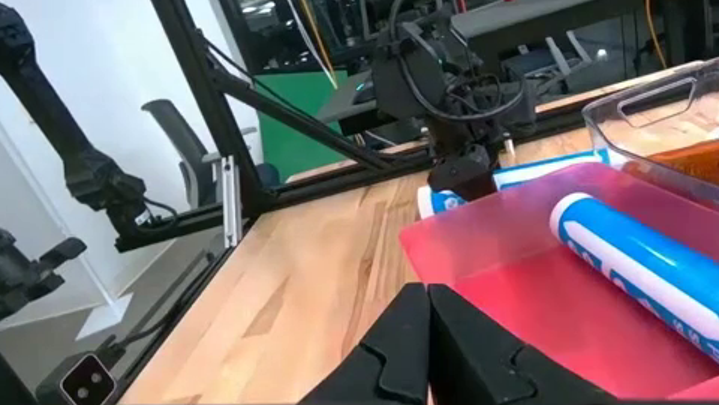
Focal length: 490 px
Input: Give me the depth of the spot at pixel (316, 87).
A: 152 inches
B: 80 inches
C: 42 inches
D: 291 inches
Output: A: 152 inches
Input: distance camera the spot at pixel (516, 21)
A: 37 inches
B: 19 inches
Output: A: 37 inches
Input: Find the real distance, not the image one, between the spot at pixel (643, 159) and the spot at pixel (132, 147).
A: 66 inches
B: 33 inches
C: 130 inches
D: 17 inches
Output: C: 130 inches
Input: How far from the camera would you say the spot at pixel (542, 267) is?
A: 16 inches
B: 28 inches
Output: A: 16 inches
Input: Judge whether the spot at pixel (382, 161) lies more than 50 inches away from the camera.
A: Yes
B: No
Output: B: No
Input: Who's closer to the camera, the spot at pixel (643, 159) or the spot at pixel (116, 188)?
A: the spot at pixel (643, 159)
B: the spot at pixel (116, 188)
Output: A: the spot at pixel (643, 159)
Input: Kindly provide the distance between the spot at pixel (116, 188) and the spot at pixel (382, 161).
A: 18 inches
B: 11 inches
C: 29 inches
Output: A: 18 inches
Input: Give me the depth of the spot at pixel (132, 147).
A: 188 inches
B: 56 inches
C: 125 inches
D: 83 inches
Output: C: 125 inches
